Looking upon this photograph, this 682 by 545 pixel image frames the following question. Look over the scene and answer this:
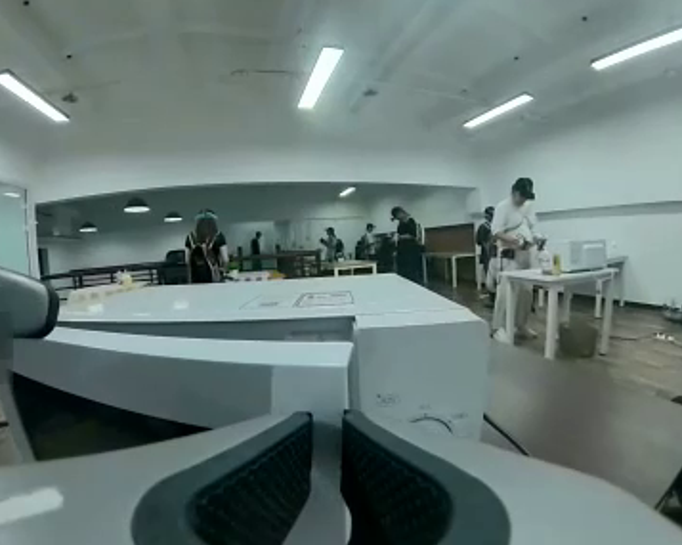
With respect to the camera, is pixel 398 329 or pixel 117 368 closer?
pixel 117 368

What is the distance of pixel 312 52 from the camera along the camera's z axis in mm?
3256

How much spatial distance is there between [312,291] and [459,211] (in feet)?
21.848

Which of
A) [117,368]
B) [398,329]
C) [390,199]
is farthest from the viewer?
[390,199]

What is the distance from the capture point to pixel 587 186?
3621 millimetres

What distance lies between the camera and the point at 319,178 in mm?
4721

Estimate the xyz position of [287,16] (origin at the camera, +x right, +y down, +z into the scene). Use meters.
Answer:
(-0.576, -2.876, 2.592)

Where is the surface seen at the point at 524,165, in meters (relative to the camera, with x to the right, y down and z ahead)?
(3.366, -1.961, 4.658)

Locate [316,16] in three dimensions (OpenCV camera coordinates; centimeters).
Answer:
(-25.7, -288.4, 262.7)

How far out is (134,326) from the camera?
0.642ft

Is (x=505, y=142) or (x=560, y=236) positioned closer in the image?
(x=560, y=236)

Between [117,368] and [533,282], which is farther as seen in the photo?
[533,282]

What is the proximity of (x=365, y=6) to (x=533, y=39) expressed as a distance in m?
2.104

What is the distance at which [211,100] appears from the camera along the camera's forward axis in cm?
400.9

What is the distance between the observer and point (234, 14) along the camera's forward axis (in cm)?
245.6

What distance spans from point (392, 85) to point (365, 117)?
930 mm

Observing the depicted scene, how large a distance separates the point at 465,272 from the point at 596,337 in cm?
421.8

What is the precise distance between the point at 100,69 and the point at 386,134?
4.645 m

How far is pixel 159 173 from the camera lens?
396.3 cm

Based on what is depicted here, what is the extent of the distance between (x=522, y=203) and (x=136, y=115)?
17.865 feet

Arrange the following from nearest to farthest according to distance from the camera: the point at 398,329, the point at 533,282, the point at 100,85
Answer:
1. the point at 398,329
2. the point at 533,282
3. the point at 100,85

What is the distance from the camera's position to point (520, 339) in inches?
106.72

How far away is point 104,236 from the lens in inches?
198.94
